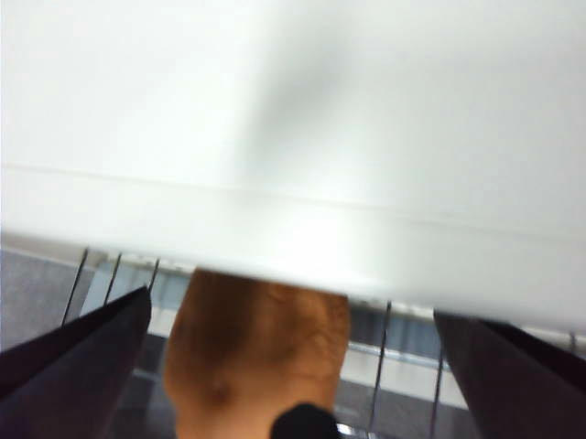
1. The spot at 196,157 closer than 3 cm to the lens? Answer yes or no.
No.
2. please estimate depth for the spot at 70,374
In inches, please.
3.4 in.
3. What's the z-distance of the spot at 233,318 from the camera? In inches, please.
4.9 in.
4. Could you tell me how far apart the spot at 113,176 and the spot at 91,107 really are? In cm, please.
1.4 cm.
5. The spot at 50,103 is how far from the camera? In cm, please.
7.4 cm.
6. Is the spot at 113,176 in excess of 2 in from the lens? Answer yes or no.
Yes.
